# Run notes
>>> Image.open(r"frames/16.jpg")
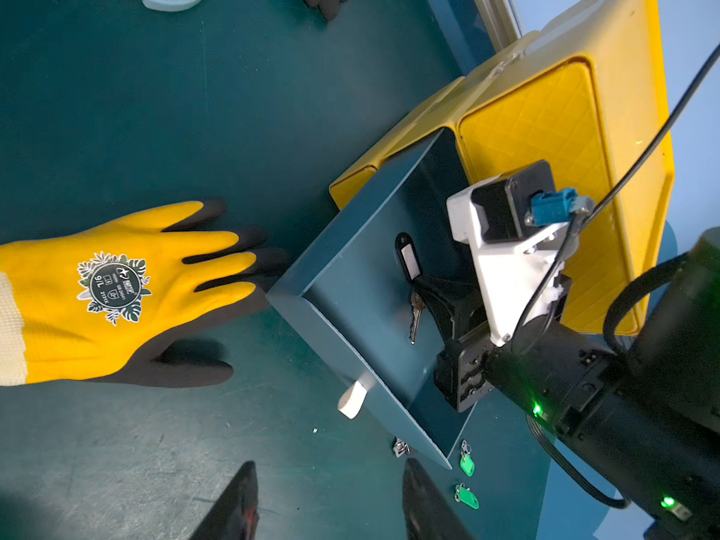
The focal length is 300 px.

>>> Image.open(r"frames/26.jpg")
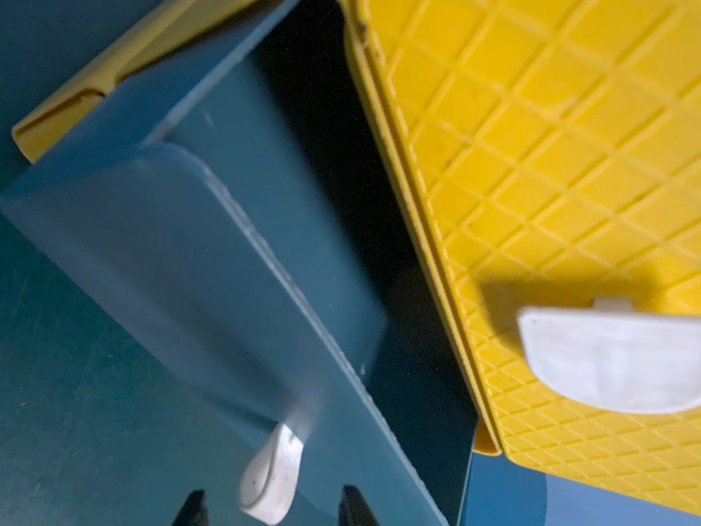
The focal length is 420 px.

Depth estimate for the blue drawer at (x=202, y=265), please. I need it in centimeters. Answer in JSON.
{"value_cm": 7.2}
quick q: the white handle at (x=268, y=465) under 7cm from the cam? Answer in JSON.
{"value": false}
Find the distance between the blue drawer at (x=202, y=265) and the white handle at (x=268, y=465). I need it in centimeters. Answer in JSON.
{"value_cm": 7.1}
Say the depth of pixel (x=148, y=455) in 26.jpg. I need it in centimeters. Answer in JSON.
{"value_cm": 19.9}
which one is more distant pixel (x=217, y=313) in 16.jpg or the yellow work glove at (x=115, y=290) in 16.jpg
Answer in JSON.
{"value": "pixel (x=217, y=313) in 16.jpg"}
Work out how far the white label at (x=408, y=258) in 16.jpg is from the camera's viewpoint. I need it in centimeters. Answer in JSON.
{"value_cm": 26.8}
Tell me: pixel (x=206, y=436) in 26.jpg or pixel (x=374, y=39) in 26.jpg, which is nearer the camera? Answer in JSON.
{"value": "pixel (x=374, y=39) in 26.jpg"}
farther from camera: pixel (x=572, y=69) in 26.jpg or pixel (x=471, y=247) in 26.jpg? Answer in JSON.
{"value": "pixel (x=471, y=247) in 26.jpg"}
